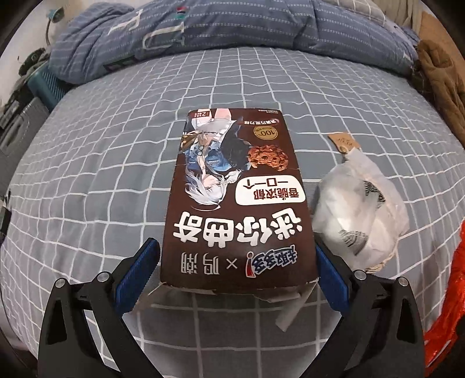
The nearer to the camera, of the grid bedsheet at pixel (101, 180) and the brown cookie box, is the brown cookie box.
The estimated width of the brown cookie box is 8.9cm.
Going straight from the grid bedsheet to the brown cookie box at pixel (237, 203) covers 18.4cm.
